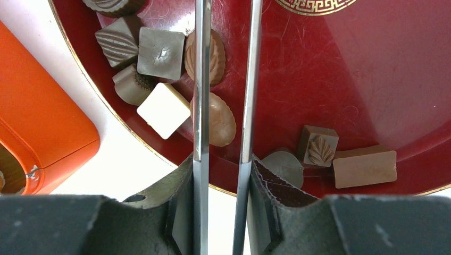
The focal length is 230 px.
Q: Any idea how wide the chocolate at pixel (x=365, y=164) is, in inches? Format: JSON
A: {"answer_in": 0.9}
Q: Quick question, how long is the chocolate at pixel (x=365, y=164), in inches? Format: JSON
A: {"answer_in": 1.4}
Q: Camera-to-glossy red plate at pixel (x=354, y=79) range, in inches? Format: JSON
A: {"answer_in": 5.5}
